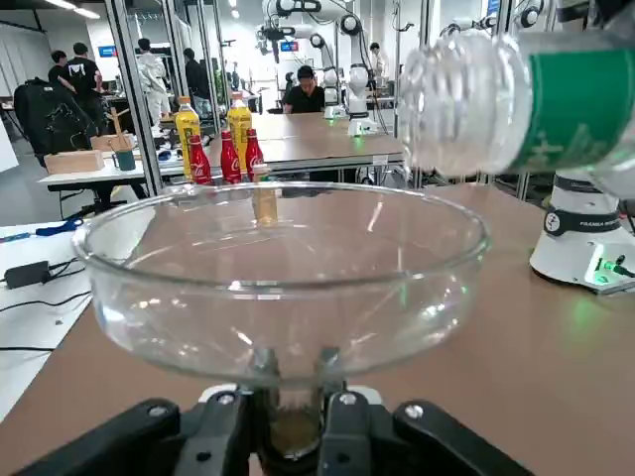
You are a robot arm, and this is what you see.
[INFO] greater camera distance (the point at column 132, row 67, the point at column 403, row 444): the point at column 132, row 67
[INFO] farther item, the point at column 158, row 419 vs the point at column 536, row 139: the point at column 536, row 139
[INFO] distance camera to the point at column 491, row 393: 20.6 in
